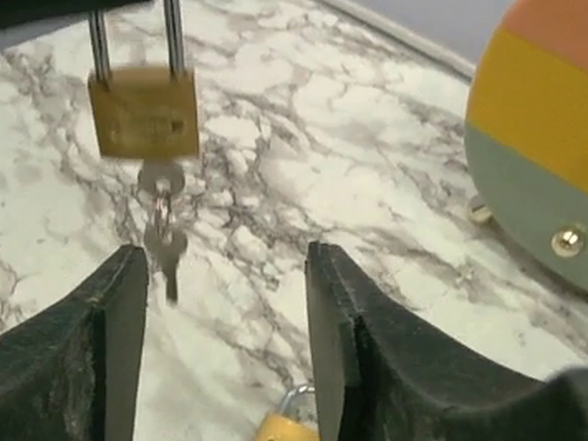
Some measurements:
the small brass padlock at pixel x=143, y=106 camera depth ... 18.3 centimeters.
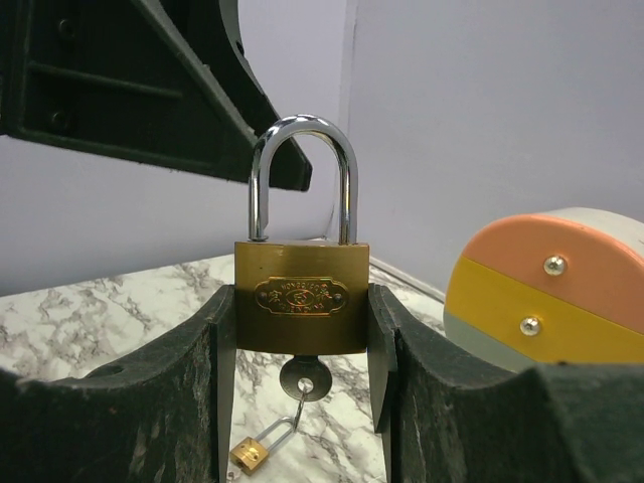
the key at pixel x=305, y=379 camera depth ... 14.7 centimeters.
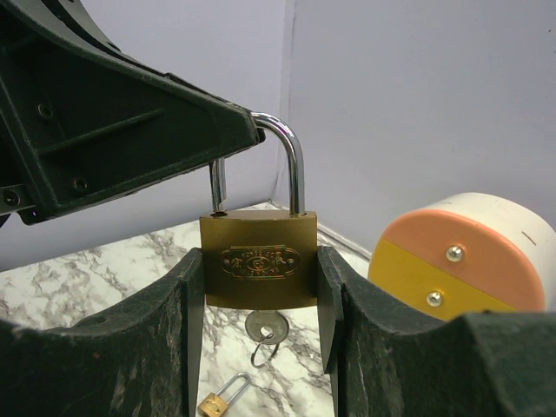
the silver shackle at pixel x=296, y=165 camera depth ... 13.9 centimeters.
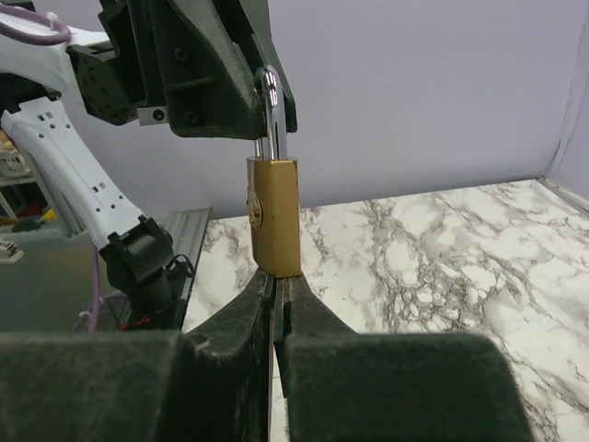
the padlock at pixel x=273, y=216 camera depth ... 12.5 centimeters.
